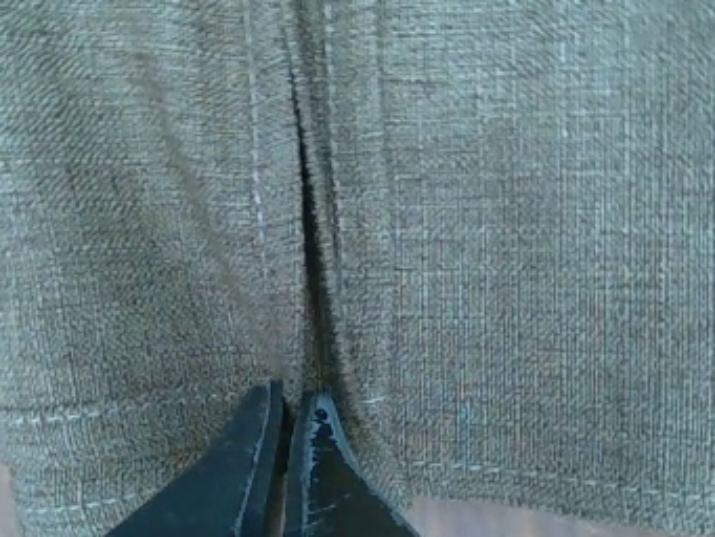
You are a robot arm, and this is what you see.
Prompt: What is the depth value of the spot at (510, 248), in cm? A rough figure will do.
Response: 14 centimetres

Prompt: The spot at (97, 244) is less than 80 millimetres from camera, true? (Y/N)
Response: N

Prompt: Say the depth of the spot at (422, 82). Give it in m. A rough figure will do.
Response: 0.14 metres

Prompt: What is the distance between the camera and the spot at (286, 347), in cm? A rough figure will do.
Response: 15 centimetres

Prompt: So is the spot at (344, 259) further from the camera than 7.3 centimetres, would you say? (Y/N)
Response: Y

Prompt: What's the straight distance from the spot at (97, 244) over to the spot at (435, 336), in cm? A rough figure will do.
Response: 6 centimetres

